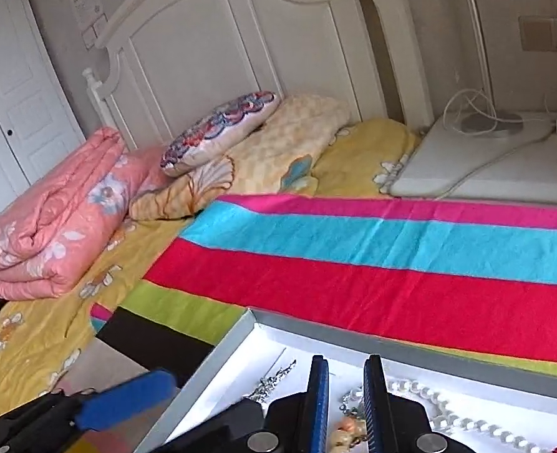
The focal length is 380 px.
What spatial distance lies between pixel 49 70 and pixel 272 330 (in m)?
2.34

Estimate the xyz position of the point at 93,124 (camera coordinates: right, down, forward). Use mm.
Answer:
(-1057, -593, 1951)

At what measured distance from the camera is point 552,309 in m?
0.20

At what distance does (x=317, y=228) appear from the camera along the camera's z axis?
0.38m

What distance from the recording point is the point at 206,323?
0.33 m

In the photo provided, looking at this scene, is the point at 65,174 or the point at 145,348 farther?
the point at 65,174

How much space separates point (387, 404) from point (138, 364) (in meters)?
0.29

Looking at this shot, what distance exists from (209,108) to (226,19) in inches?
13.99

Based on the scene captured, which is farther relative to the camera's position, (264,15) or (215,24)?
(215,24)

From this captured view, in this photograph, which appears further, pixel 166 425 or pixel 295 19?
pixel 295 19

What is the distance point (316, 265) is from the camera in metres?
0.33

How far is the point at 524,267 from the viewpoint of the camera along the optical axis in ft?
0.78

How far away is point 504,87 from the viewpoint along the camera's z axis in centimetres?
79.4

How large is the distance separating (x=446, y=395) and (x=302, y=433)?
0.468 ft

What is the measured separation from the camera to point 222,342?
0.25 m

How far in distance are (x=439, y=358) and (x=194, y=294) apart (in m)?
0.25

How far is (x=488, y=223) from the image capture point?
0.957 ft

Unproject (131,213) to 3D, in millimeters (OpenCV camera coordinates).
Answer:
(-454, -48, 1127)

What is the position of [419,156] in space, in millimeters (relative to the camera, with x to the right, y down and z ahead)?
(291, -153, 763)

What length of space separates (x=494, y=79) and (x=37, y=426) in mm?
1029

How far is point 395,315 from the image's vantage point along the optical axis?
25.3 cm

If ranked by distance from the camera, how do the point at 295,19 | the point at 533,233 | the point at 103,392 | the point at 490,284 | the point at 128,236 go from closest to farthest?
the point at 103,392, the point at 490,284, the point at 533,233, the point at 295,19, the point at 128,236

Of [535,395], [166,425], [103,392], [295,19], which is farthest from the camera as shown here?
[295,19]
